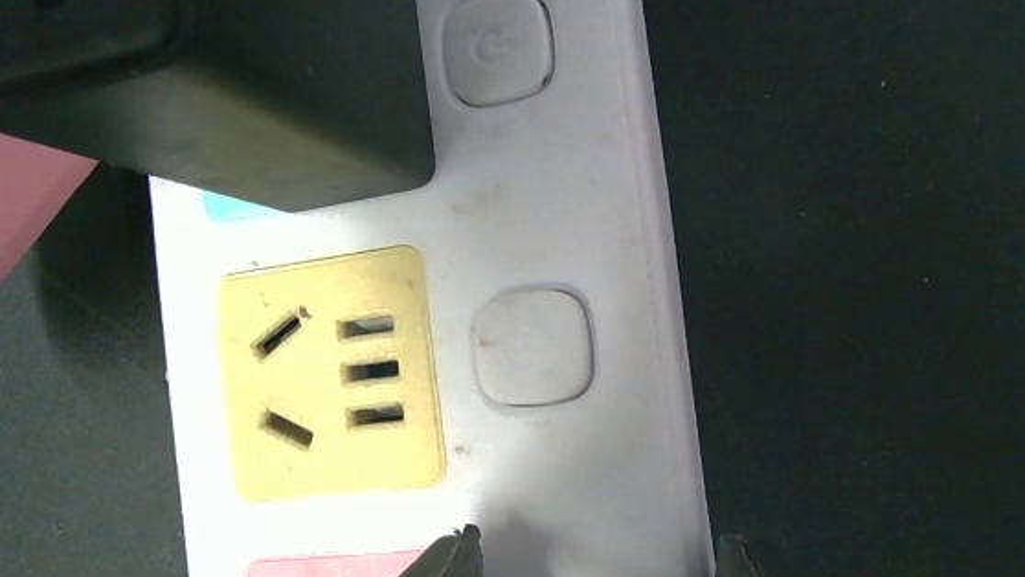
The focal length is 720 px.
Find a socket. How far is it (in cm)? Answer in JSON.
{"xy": [324, 339], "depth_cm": 10.2}
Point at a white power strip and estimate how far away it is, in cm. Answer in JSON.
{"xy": [540, 232], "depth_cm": 9.6}
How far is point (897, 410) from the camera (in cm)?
11.5
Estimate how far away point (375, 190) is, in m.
0.097
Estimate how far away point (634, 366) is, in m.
0.093
